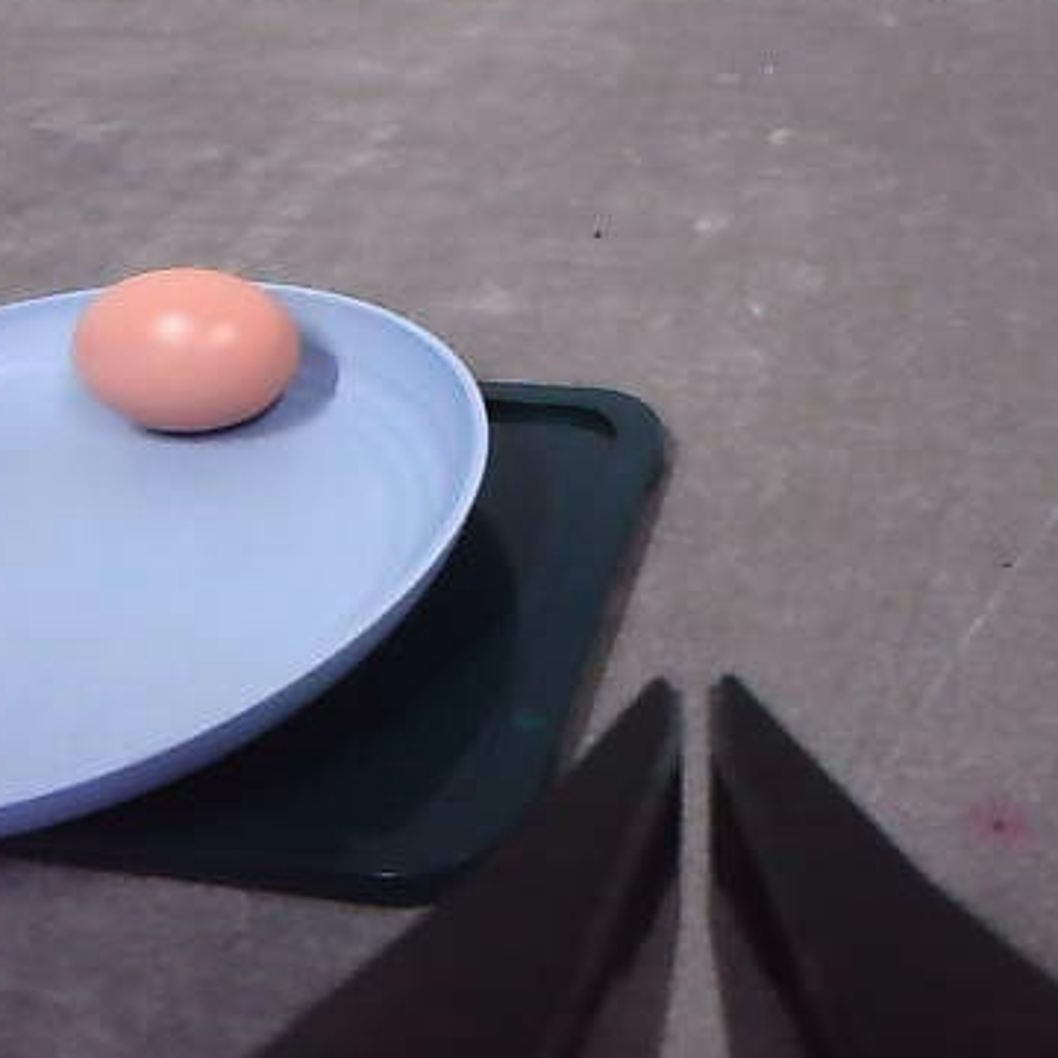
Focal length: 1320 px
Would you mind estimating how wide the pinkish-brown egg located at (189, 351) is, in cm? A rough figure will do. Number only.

6

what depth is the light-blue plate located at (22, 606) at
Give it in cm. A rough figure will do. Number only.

31

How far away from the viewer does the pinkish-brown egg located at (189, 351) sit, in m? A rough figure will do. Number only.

0.34

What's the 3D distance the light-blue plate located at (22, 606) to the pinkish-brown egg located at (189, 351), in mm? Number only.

72

